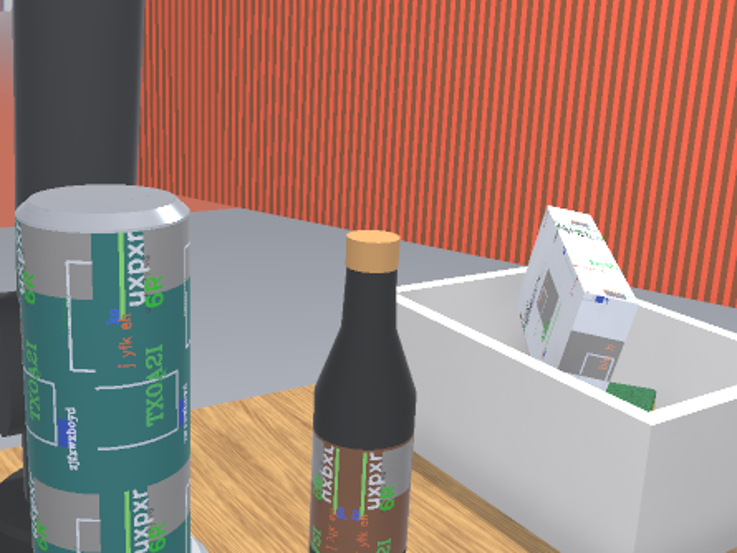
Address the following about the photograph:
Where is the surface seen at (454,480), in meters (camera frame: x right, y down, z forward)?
(0.068, 0.160, 0.717)

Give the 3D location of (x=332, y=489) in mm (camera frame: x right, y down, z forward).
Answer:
(-21, 122, 524)

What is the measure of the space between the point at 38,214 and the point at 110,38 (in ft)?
0.774

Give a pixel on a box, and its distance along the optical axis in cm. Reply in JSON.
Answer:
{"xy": [575, 298], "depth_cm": 65.0}

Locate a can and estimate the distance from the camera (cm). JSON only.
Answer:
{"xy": [106, 389], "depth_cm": 27.8}

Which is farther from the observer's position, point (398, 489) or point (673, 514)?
point (673, 514)

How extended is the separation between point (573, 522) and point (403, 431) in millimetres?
170

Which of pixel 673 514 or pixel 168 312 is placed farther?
pixel 673 514

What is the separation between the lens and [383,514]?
1.727 ft

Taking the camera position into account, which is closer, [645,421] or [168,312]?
[168,312]

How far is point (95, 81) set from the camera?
18.91 inches

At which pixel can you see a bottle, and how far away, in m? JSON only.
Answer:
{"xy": [361, 447], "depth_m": 0.511}

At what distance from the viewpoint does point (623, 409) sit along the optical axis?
1.868 feet

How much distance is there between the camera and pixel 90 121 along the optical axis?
48.8cm

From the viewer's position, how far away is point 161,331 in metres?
0.283

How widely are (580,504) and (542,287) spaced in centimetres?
20.1

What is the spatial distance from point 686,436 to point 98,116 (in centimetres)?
40.2

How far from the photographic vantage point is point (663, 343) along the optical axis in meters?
0.765

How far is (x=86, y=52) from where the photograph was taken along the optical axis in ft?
1.547

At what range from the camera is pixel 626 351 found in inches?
31.45
